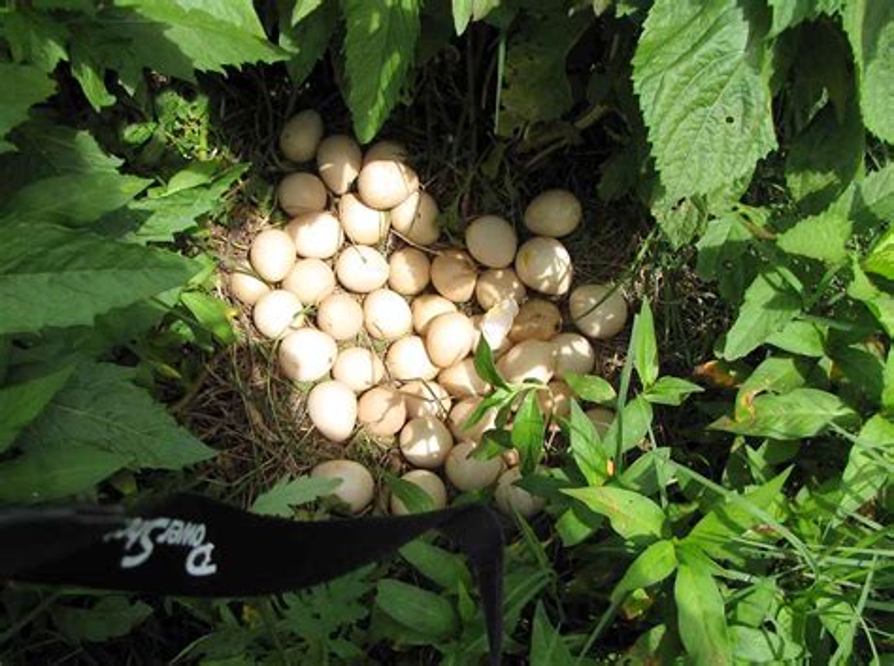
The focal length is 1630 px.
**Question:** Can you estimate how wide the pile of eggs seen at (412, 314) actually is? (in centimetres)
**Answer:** 35.1 cm

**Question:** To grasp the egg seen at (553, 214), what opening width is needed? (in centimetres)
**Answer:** 4.2 cm

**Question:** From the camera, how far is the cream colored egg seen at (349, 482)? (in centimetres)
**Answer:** 135.7 cm

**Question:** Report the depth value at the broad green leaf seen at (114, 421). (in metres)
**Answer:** 1.144 m

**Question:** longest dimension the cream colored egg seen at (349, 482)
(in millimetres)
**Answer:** 52 mm

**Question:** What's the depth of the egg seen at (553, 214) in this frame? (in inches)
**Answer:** 57.2 in

